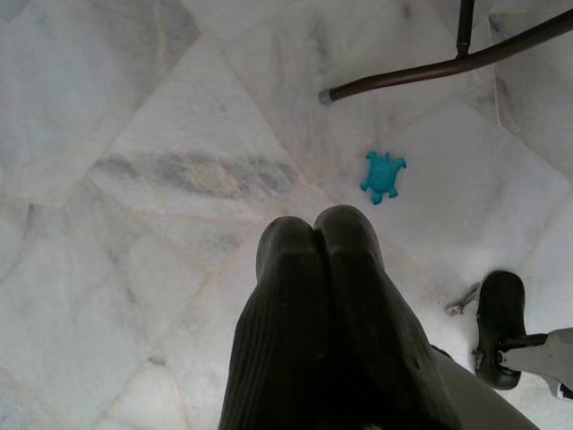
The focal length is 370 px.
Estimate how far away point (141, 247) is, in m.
0.684
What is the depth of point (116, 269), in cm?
68.5
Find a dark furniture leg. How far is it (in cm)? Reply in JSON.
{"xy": [429, 66], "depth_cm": 52.5}
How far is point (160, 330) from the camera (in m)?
0.671
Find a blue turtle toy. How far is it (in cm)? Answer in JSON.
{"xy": [383, 175], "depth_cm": 63.8}
